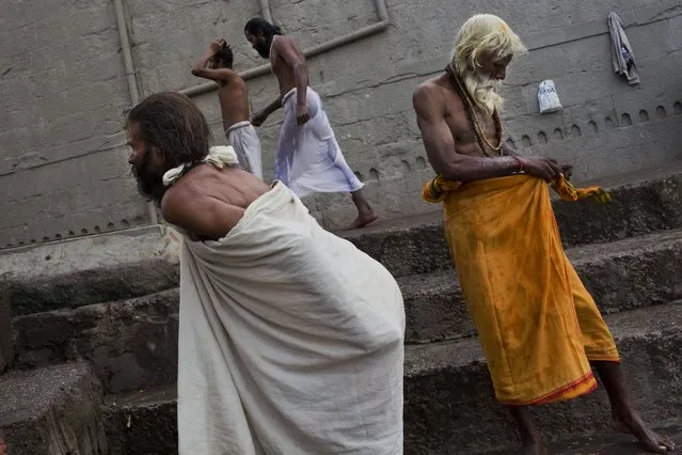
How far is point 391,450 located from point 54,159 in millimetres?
5712

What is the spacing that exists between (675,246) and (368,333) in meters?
2.17

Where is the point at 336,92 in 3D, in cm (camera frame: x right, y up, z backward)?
(-3, 108, -729)

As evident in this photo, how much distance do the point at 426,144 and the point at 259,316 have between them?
1.10 meters

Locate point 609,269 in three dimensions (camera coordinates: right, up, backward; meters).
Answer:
(1.30, -0.20, -4.41)

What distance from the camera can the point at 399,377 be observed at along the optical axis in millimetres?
2951

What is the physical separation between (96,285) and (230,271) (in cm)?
248

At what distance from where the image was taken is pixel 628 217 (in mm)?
5039

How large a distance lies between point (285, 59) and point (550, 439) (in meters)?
3.15

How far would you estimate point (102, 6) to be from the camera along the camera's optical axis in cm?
768

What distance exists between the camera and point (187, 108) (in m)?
2.93

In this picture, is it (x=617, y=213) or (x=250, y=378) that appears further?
(x=617, y=213)

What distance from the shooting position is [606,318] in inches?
172

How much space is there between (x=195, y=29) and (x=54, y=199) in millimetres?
1897

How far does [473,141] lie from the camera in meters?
3.64

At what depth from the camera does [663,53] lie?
270 inches

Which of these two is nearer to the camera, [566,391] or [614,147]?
[566,391]

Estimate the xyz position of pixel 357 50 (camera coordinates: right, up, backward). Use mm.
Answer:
(128, 1409, -7270)

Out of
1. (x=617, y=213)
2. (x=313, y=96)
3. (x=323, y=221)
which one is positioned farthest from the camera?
(x=323, y=221)

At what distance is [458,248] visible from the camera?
11.9 ft

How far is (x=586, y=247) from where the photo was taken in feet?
16.2

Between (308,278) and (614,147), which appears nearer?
(308,278)

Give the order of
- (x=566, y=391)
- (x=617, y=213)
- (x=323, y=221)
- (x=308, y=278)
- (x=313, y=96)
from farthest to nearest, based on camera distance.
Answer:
(x=323, y=221) → (x=313, y=96) → (x=617, y=213) → (x=566, y=391) → (x=308, y=278)
